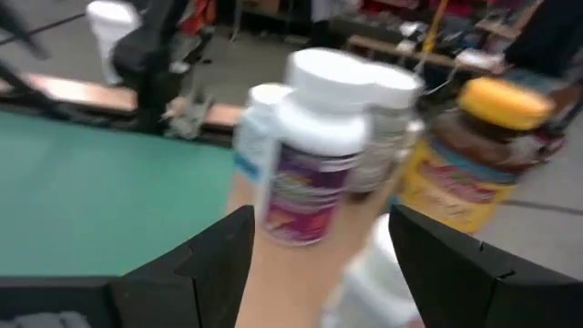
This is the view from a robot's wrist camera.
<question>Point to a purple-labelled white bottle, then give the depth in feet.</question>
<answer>(313, 145), 0.5ft</answer>
